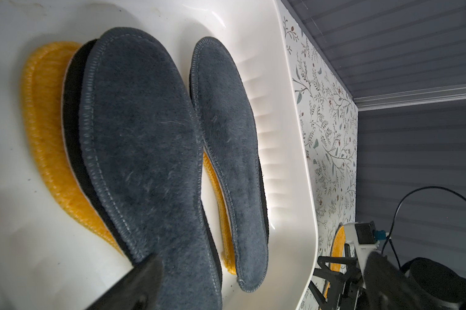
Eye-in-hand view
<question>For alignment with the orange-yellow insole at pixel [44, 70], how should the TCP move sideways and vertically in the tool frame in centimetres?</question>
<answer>Left 13.1 centimeters, then up 7.0 centimeters.</answer>
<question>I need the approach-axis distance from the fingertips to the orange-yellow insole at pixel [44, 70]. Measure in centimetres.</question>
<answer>Approximately 6.8 centimeters.</answer>
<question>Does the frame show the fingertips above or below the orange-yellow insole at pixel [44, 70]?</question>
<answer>Below.</answer>
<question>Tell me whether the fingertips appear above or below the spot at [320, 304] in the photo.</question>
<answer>Above.</answer>
